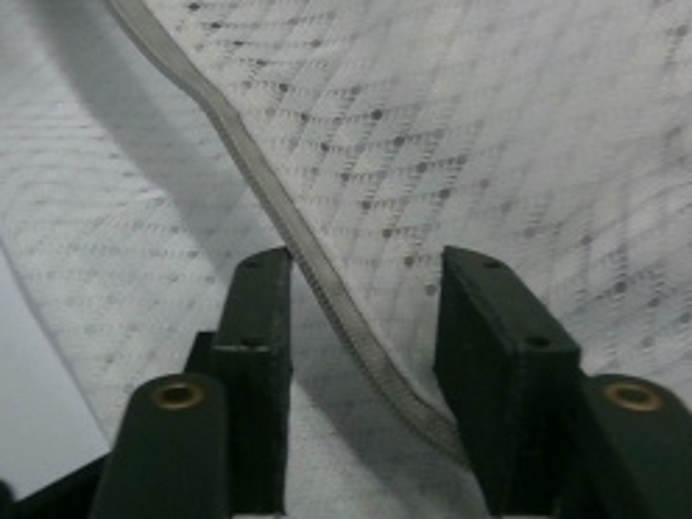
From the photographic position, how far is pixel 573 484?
7.0cm

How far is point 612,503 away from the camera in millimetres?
59

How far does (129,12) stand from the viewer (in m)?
0.15

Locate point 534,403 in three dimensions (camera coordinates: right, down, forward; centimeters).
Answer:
(2.2, 1.7, 7.2)

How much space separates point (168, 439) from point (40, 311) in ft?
0.23

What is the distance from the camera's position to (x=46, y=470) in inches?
4.00

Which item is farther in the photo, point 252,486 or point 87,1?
point 87,1

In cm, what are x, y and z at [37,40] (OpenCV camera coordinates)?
(-7.9, -5.6, 15.0)

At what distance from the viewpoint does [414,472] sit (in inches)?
3.75

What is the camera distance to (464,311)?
0.276ft

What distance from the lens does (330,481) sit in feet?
0.32

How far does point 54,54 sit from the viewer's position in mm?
149

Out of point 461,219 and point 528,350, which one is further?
point 461,219

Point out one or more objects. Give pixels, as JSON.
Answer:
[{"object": "mesh", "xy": [587, 104]}, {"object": "band", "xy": [283, 199]}]

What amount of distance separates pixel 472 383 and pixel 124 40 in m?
0.12

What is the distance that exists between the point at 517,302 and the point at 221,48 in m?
0.10

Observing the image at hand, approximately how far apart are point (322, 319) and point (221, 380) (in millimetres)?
34

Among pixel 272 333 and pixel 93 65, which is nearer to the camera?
pixel 272 333
